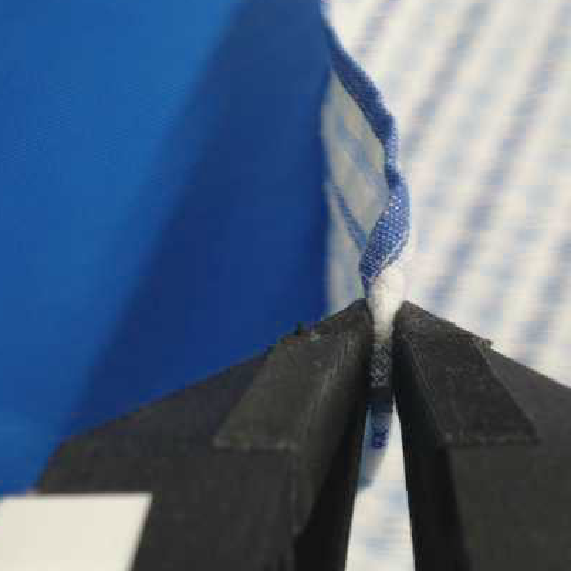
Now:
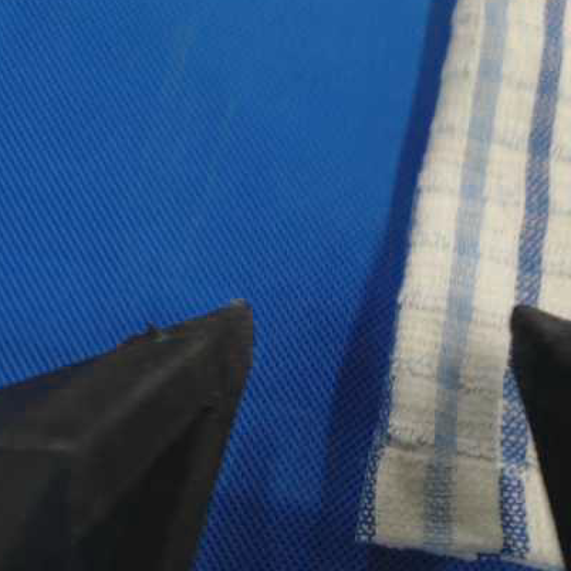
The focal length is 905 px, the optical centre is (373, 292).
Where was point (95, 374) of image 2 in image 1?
on the gripper
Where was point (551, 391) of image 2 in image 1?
on the gripper
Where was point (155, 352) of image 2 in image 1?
on the gripper
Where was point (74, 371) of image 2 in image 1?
on the gripper
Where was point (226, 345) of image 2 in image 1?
on the gripper
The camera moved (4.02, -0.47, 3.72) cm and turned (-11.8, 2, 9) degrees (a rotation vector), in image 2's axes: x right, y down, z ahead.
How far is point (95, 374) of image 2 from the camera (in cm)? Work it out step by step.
In image 1: it moves with the camera, so can't triangulate
Depth: about 11.8 cm
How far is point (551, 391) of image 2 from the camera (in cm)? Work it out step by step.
In image 1: it moves with the camera, so can't triangulate
Depth: about 13.8 cm
